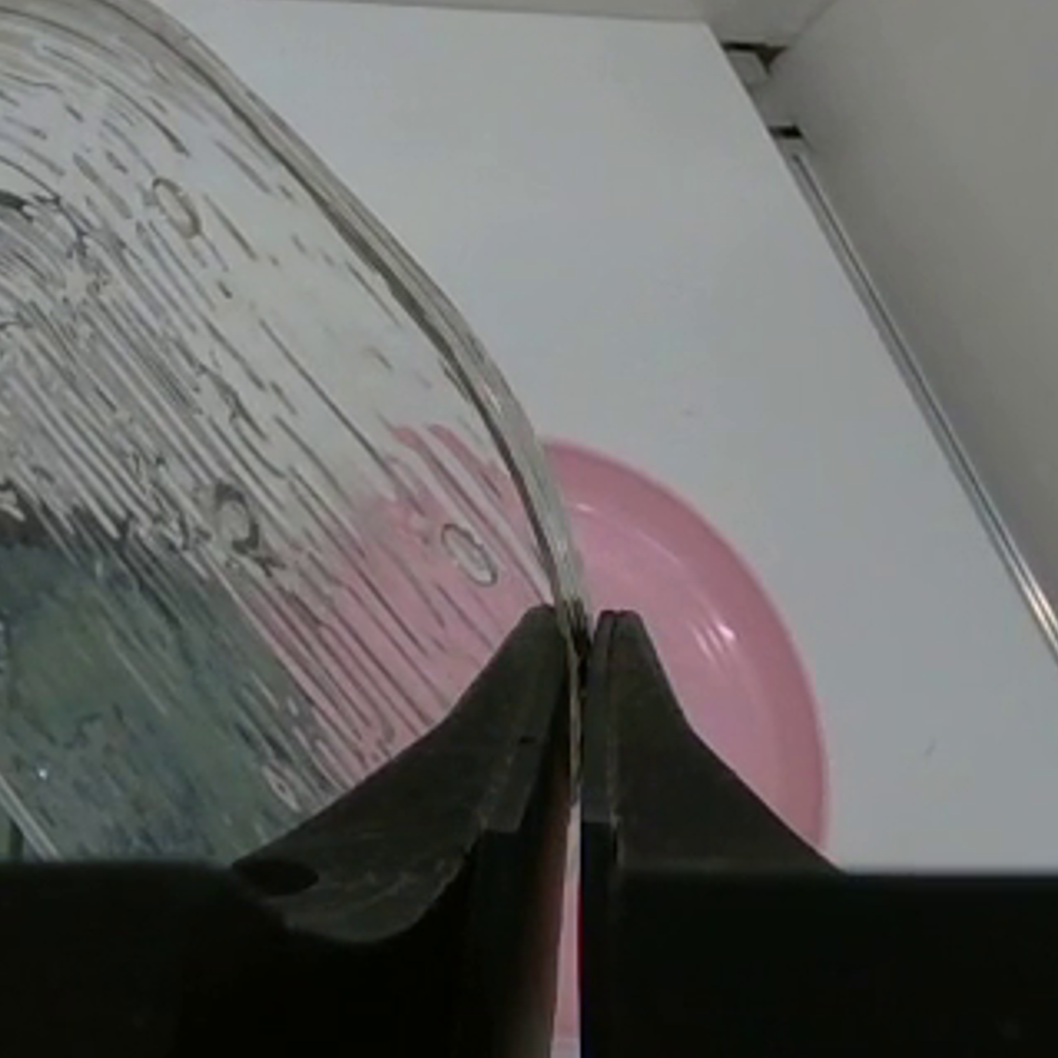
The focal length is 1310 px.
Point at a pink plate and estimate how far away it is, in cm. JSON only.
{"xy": [658, 565], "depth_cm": 48.3}
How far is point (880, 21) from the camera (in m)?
0.71
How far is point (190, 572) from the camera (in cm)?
18.9
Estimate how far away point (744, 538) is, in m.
0.53
